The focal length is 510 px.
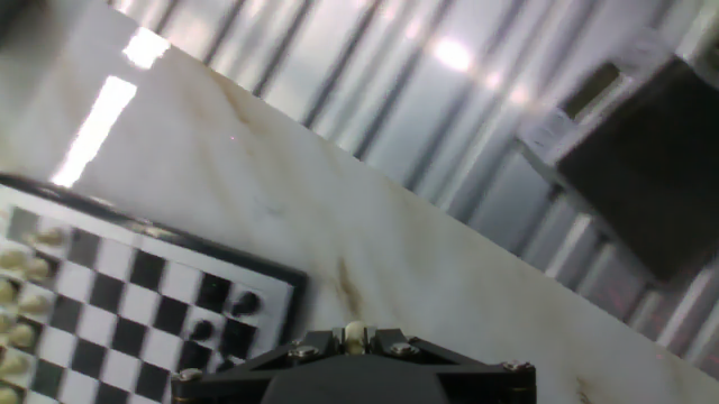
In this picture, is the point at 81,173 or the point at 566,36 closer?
the point at 566,36

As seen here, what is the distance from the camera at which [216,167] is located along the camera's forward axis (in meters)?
0.345

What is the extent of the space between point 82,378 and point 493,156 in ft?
1.014

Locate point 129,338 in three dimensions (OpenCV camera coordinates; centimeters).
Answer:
(-15.3, 9.3, 33.5)

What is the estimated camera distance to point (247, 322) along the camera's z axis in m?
0.327

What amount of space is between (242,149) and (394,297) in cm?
14.3

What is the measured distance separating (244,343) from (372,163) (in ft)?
0.472

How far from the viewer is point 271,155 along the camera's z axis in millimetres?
342

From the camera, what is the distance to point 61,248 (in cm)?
33.8

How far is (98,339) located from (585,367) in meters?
0.317

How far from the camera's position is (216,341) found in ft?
1.075

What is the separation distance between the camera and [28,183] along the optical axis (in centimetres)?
34.5

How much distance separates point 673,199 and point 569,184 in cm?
6.2

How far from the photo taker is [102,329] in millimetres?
337

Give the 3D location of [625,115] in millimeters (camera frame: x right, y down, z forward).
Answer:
(161, -51, 314)

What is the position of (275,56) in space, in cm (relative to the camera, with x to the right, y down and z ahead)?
(-5.9, -9.6, 34.5)

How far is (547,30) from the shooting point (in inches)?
13.01

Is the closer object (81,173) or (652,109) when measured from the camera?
(652,109)

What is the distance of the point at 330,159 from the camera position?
339 mm

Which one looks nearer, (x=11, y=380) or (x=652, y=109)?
(x=652, y=109)

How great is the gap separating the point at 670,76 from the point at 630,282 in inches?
5.13
